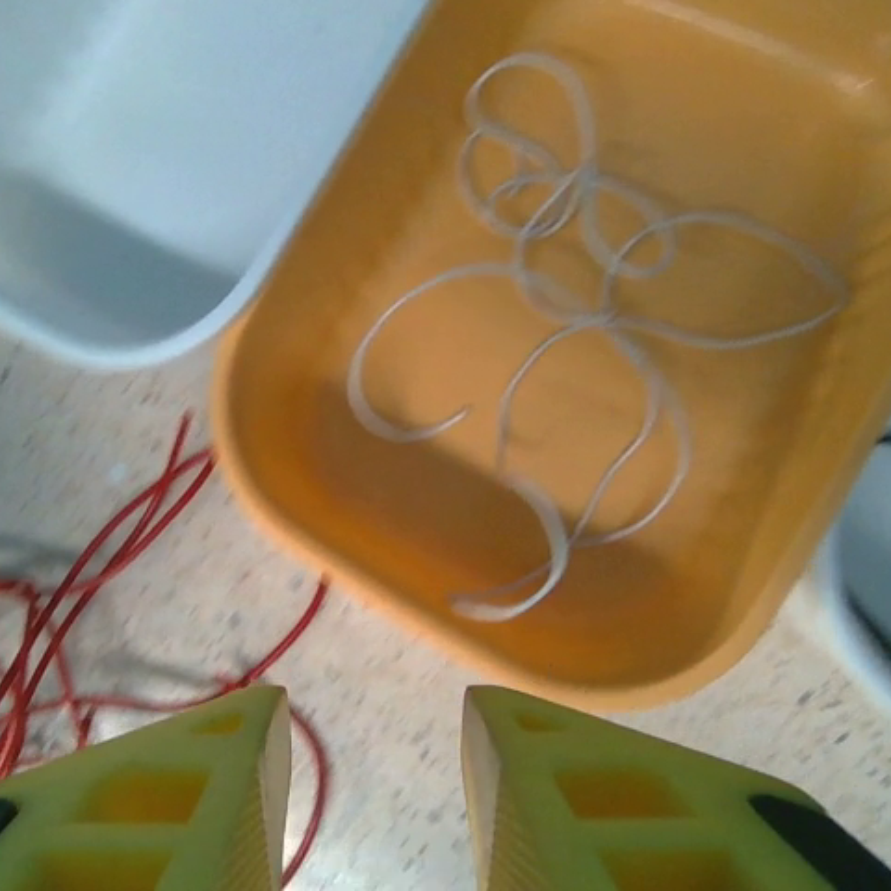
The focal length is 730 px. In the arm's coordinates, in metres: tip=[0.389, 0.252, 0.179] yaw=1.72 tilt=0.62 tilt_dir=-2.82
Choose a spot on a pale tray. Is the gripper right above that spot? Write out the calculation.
Pale tray: at (882, 539)
Going straight down, the gripper lands at: (420, 640)
Gap right in the picture ≈ 0.147 m
Gap up in the picture ≈ 0.025 m
Picture right, in the arm's axes = (cos(yaw), sin(yaw)) = (cos(1.72), sin(1.72)) = (-0.149, 0.989)
Picture up, in the arm's axes = (-sin(yaw), cos(yaw)) = (-0.989, -0.149)
Move = gap right × picture right + gap up × picture up = 0.147 × (-0.149, 0.989) + 0.025 × (-0.989, -0.149) = (-0.047, 0.142) m
New position = tip + move = (0.389, 0.252) + (-0.047, 0.142) = (0.342, 0.394) m
Distance to move = √((-0.047)² + 0.142²) = 0.150 m
Lined up (within 0.02 m)? 0.150 ≥ 0.02, so no
